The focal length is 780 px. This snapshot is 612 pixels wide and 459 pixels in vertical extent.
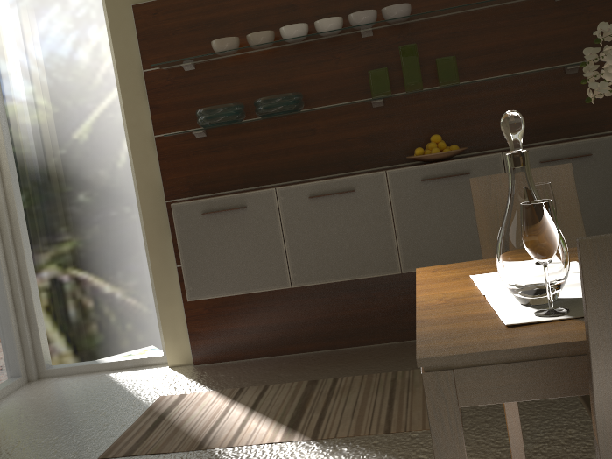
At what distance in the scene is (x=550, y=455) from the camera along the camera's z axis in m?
2.83

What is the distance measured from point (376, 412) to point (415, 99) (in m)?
1.86

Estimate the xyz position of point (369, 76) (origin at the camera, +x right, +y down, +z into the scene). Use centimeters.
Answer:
(35, -85, 429)

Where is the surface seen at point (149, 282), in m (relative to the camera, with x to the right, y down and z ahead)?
(-1.01, 0.34, 5.00)

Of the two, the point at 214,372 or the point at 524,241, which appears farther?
the point at 214,372

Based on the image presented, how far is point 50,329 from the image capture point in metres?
5.14

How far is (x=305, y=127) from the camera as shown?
459 centimetres

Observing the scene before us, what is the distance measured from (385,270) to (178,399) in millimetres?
1322

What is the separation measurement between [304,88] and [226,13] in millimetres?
646

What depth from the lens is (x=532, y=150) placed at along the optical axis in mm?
4089

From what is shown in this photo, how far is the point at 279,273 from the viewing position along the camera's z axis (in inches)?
172

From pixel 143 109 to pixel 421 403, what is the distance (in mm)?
2465

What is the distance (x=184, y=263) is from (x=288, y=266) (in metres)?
0.60

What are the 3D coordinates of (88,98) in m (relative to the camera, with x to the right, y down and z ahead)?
(-1.39, -0.84, 4.91)

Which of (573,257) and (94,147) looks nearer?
(573,257)

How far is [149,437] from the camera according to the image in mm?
3664

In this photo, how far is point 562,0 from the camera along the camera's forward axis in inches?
169

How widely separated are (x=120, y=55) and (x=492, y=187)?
9.21 ft

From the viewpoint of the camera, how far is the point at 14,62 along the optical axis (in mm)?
4954

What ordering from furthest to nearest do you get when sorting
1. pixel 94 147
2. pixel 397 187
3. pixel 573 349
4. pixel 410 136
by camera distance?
1. pixel 94 147
2. pixel 410 136
3. pixel 397 187
4. pixel 573 349

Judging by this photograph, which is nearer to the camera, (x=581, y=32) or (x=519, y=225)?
(x=519, y=225)

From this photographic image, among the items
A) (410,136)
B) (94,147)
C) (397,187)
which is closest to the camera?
(397,187)

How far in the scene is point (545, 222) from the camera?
157cm
